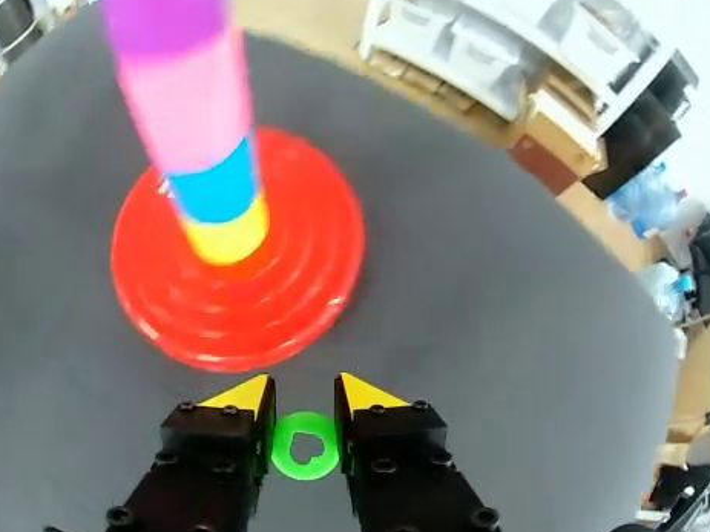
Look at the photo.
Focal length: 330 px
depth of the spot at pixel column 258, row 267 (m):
0.188
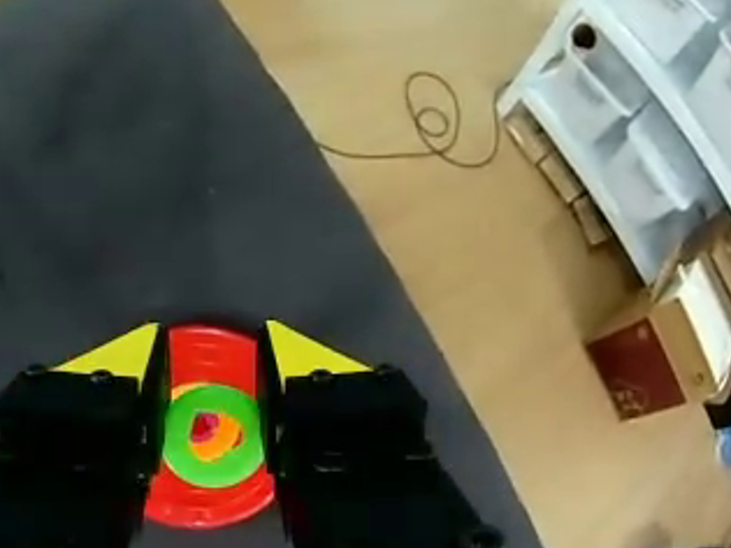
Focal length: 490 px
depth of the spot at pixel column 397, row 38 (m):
1.605
